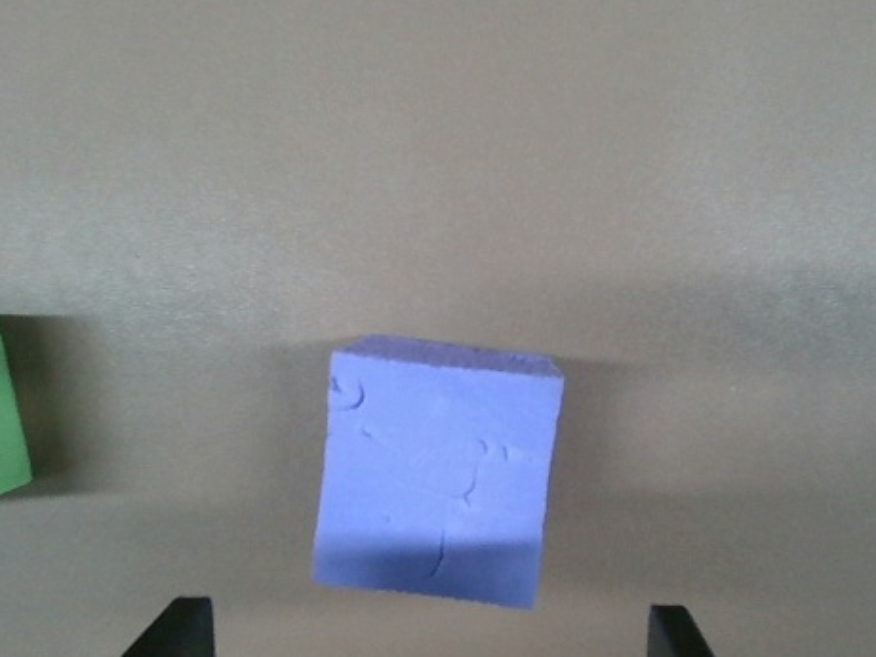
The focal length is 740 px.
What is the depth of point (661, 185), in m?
0.242
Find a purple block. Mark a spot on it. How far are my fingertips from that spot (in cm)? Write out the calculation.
Where the fingertips would meet: pixel (431, 641), depth ≈ 16.4 cm
Purple block: pixel (440, 429), depth ≈ 19.4 cm
Forward = object depth - fingertip depth = 19.4 - 16.4 = 3.0 cm
Right of the fingertips ≈ 0.1 cm
Down from the fingertips ≈ -4.5 cm
Total distance = √(forward² + right² + down²) = √(3.0² + 0.1² + (-4.5)²) = 5.4 cm
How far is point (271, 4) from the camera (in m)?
0.237
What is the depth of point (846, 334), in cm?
24.6
